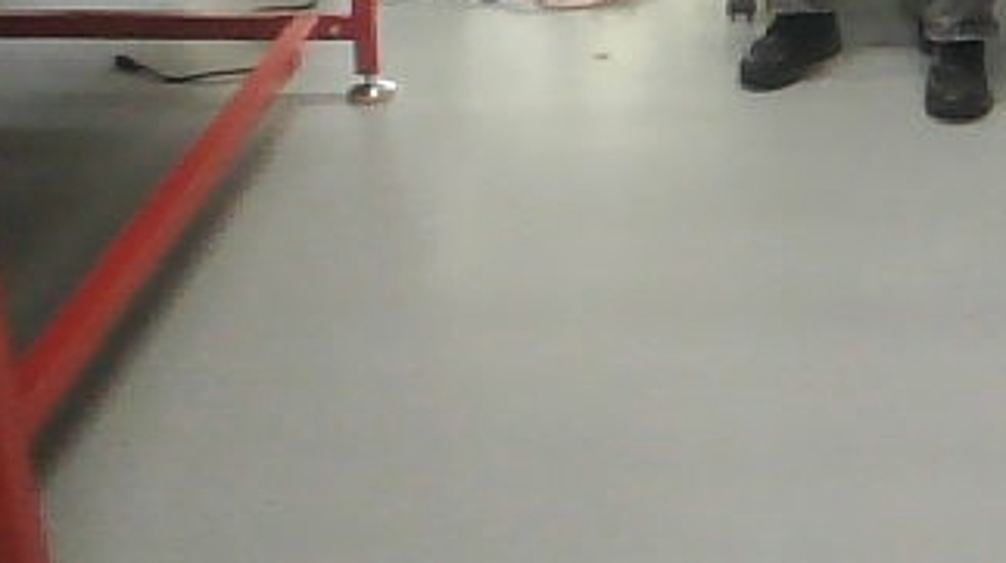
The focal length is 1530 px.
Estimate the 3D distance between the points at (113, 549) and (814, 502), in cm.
70.6
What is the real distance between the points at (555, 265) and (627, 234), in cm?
16.0
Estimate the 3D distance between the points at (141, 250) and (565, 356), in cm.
51.3
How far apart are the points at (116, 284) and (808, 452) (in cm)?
79.2
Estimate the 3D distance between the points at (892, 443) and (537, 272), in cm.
57.0
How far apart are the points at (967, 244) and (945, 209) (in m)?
0.076
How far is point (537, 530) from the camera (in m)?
1.544
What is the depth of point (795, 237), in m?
2.111
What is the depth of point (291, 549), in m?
1.507
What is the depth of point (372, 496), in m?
1.596
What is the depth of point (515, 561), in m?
1.495
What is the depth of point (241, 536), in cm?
153.8
